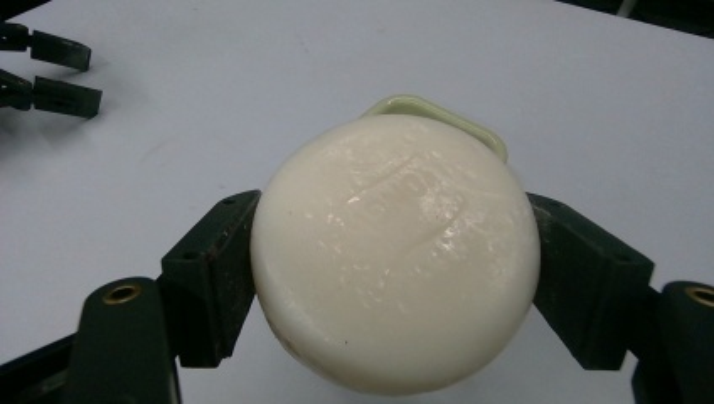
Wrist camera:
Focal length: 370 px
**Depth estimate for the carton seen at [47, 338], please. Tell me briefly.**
I don't see a carton.

**Guess how far the spot at pixel [460, 251] is from the lens. Tell me briefly.**
It's about 0.073 metres away.

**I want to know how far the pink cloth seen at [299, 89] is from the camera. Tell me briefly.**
I can't spot any pink cloth.

**Calculate the distance from the spot at pixel [103, 73] to the round soap bar seen at [396, 253]. Tell me briefly.**
roughly 0.377 metres

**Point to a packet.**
I can't find the packet in this picture.

